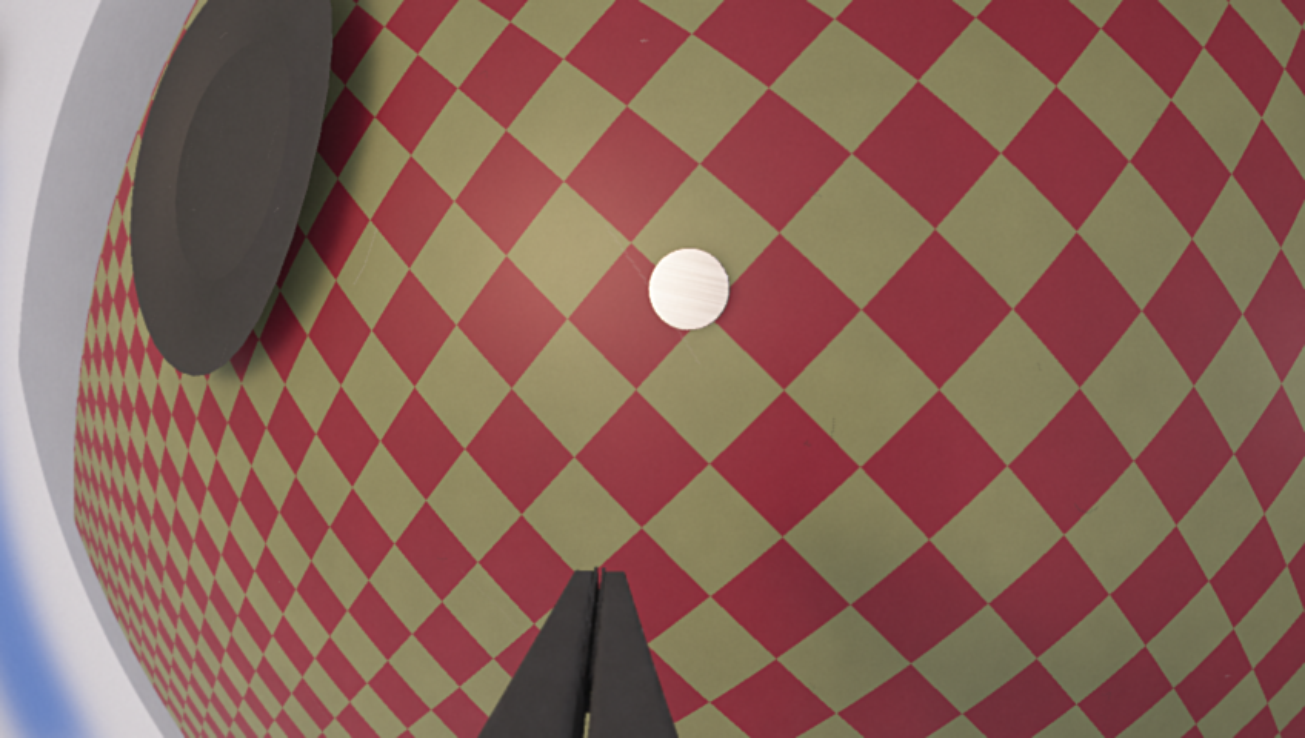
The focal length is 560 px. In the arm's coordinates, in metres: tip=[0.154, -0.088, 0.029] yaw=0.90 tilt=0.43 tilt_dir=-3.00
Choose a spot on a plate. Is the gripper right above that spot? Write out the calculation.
Plate: at (226, 172)
Going straight down, the gripper lands at: (682, 497)
Gap right in the picture ≈ -0.244 m
Gap up in the picture ≈ 0.133 m
Picture right, in the arm's axes = (cos(yaw), sin(yaw)) = (cos(0.90), sin(0.90)) = (0.622, 0.783)
Picture up, in the arm's axes = (-sin(yaw), cos(yaw)) = (-0.783, 0.622)
Move = gap right × picture right + gap up × picture up = -0.244 × (0.622, 0.783) + 0.133 × (-0.783, 0.622) = (-0.256, -0.108) m
New position = tip + move = (0.154, -0.088) + (-0.256, -0.108) = (-0.102, -0.196) m
Length of the move = √((-0.256)² + (-0.108)²) = 0.278 m
Lined up (within 0.02 m)? 0.278 ≥ 0.02, so no
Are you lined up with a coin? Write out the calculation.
Coin: at (690, 289)
Going straight down, the gripper lands at: (682, 497)
Gap right in the picture ≈ 0.003 m
Gap up in the picture ≈ 0.061 m
Picture right, in the arm's axes = (cos(yaw), sin(yaw)) = (cos(0.90), sin(0.90)) = (0.622, 0.783)
Picture up, in the arm's axes = (-sin(yaw), cos(yaw)) = (-0.783, 0.622)
Move = gap right × picture right + gap up × picture up = 0.003 × (0.622, 0.783) + 0.061 × (-0.783, 0.622) = (-0.046, 0.040) m
New position = tip + move = (0.154, -0.088) + (-0.046, 0.040) = (0.108, -0.048) m
Length of the move = √((-0.046)² + 0.040²) = 0.061 m
Lined up (within 0.02 m)? 0.061 ≥ 0.02, so no
